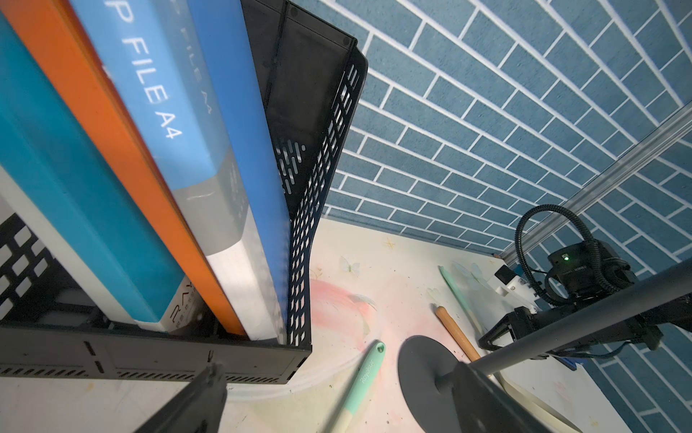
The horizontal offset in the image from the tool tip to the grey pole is 8.5 in right.
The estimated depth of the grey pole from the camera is 9.1 in.
